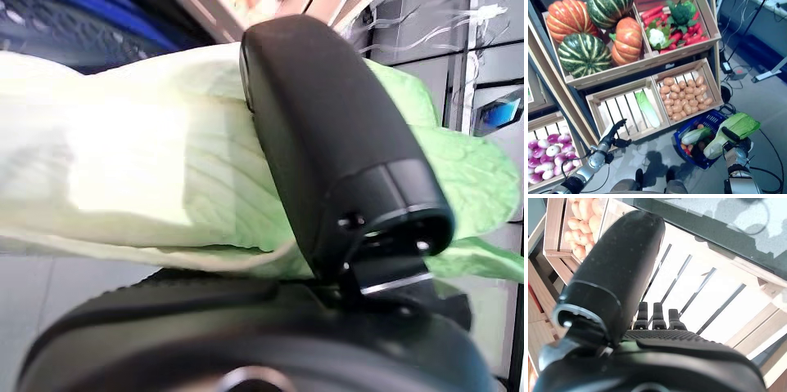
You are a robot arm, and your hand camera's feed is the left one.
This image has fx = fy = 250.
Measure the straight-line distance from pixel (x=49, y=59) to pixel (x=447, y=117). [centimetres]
about 140.3 cm
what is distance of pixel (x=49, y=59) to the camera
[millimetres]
about 420 mm
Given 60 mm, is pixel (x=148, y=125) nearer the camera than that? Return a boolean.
false
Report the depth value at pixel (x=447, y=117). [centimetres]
about 112.4 cm
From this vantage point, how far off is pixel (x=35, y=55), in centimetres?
about 40.2 cm
